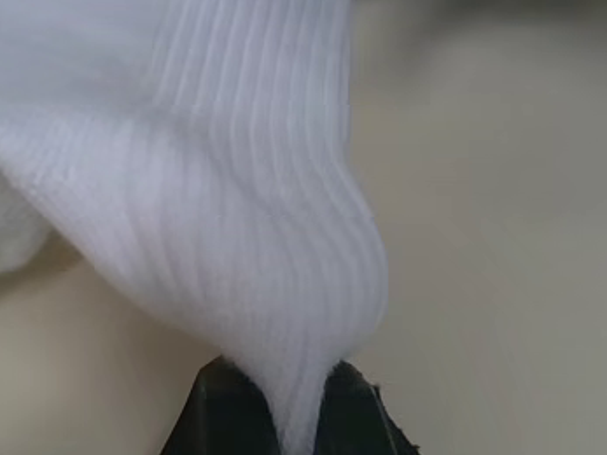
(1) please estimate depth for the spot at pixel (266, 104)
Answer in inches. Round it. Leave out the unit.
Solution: 5
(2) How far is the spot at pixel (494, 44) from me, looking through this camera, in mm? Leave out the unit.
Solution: 193
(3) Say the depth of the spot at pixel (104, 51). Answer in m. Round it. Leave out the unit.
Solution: 0.13
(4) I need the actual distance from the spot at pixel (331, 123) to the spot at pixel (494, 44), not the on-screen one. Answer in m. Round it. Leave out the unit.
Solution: 0.08
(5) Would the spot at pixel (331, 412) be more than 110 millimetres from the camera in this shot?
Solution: no
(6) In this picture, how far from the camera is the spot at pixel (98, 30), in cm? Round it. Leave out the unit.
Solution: 14
